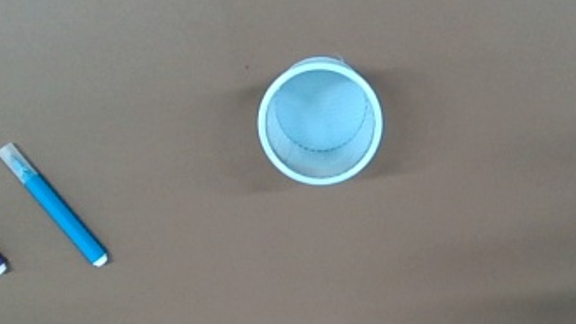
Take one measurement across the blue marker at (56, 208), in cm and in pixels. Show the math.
Physical size ≈ 13.5 cm
Endpoints: (4, 147), (105, 264)
Size in pixels = √((105 - 4)² + (264 - 147)²) = 155 px
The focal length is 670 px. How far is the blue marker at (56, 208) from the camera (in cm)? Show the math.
Depth = focal length × physical size / size in pixels = 670 × 13.5 / 155 = 58.4 cm
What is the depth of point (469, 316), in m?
0.642
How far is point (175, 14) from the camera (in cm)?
55.2
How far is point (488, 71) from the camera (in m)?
0.570
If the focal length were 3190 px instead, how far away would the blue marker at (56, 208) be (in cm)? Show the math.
Depth = focal length × physical size / size in pixels = 3190 × 13.5 / 155 = 277.8 cm
